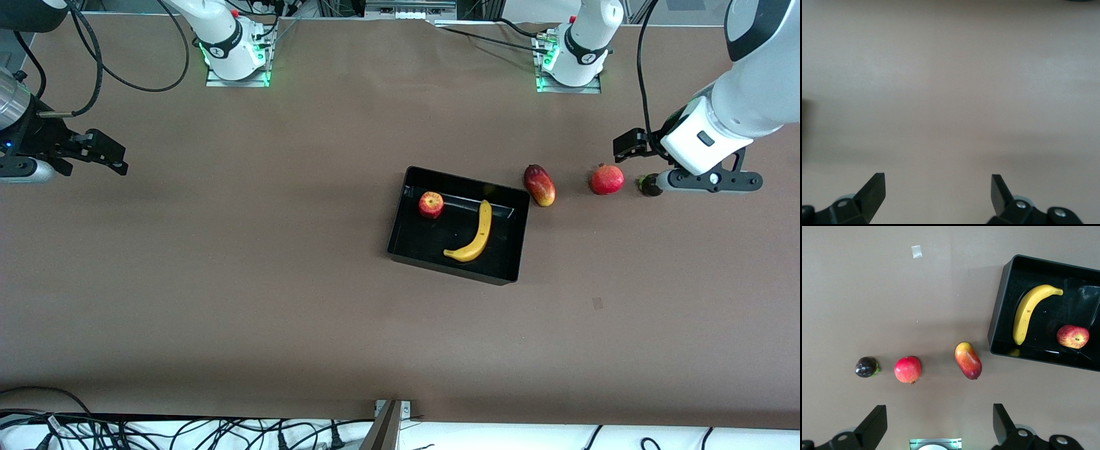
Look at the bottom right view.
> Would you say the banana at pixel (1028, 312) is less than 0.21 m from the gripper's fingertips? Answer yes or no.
no
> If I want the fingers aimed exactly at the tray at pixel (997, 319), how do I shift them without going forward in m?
0.120 right, 0.087 up
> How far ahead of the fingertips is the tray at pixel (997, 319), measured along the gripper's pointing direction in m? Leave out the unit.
0.284
